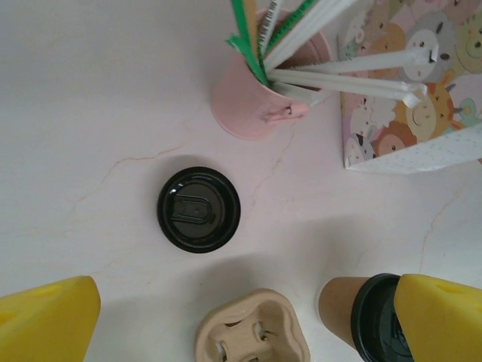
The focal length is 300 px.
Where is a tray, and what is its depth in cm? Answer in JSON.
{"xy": [252, 328], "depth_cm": 31.8}
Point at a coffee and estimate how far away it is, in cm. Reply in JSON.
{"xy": [361, 317], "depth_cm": 26.9}
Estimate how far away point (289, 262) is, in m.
0.355
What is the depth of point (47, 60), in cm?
30.7
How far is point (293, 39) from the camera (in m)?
0.280
